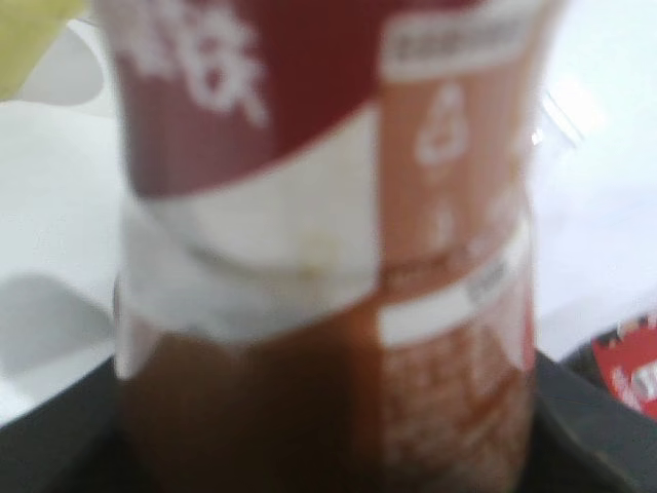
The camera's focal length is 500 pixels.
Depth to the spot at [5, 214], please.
approx. 0.181 meters
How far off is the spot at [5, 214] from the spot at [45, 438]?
approx. 0.143 meters
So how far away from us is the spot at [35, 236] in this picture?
approx. 0.182 meters
